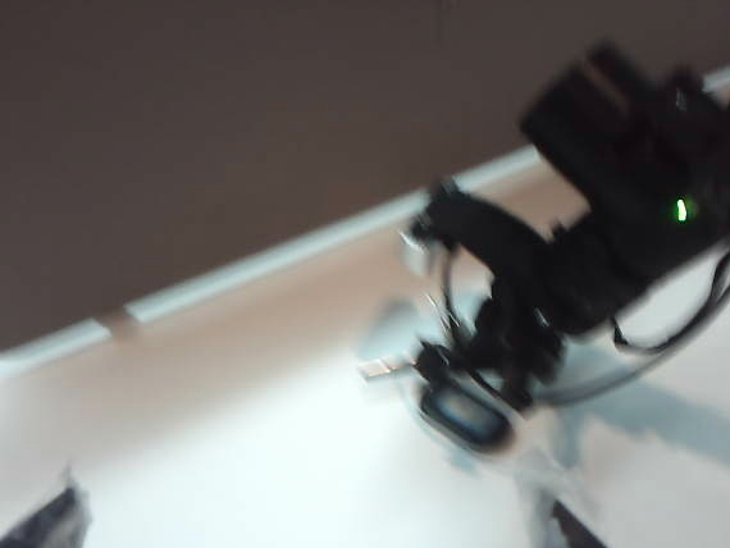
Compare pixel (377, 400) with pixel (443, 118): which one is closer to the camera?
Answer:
pixel (377, 400)
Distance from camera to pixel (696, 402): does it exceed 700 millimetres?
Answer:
no
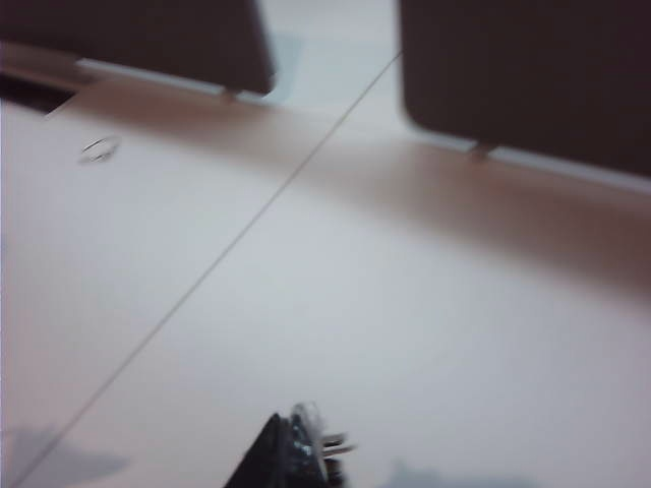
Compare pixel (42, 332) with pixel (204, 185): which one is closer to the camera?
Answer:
pixel (42, 332)
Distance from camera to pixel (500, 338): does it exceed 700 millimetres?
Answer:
no
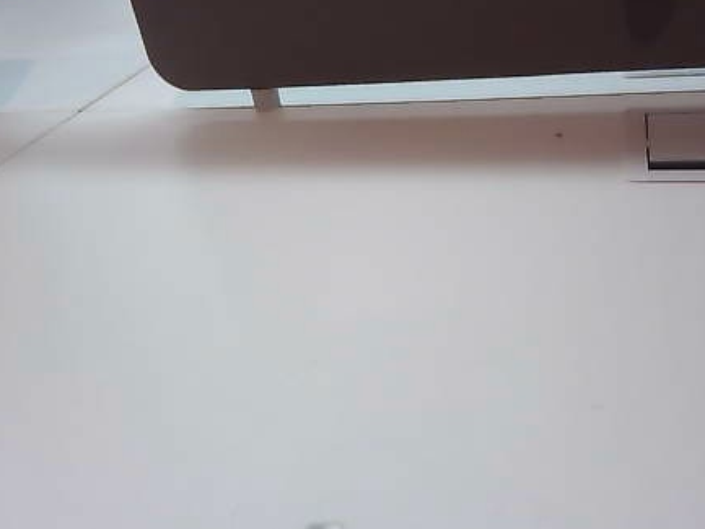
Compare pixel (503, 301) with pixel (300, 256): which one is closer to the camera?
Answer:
pixel (503, 301)
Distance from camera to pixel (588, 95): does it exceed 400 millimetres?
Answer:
yes
